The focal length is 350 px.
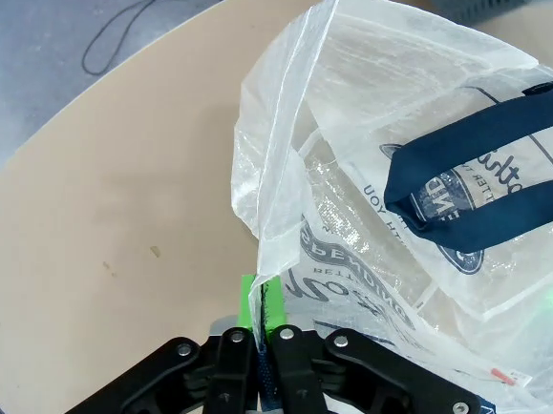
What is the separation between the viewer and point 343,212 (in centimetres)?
31.2

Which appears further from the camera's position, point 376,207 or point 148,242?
point 148,242

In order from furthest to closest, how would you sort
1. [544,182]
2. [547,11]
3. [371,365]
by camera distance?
[547,11], [544,182], [371,365]

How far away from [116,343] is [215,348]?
0.309 m

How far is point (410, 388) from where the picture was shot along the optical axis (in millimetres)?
79

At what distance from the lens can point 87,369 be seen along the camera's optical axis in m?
0.339

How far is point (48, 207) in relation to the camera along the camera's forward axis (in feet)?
1.052

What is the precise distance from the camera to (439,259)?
0.909ft

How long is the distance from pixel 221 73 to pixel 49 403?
46.6cm

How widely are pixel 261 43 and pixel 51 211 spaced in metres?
0.291

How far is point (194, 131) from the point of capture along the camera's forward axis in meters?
0.339

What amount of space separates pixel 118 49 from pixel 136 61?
99.1 centimetres

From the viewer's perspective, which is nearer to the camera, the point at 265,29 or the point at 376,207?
the point at 376,207

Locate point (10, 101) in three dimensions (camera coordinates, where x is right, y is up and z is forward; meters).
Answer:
(-1.064, 0.420, 1.048)

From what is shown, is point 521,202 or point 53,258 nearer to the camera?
point 521,202

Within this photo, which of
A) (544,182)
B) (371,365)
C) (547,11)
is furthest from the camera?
(547,11)

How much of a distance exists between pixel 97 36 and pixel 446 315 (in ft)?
4.522

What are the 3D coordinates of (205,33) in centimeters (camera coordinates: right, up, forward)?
(-7.5, 18.4, 33.1)

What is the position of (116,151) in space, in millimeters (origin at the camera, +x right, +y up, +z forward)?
(-166, 57, 328)

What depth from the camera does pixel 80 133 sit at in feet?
1.053

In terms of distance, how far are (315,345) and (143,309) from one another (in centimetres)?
29.4

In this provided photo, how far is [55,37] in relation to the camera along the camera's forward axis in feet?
3.467

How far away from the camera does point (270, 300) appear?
126mm
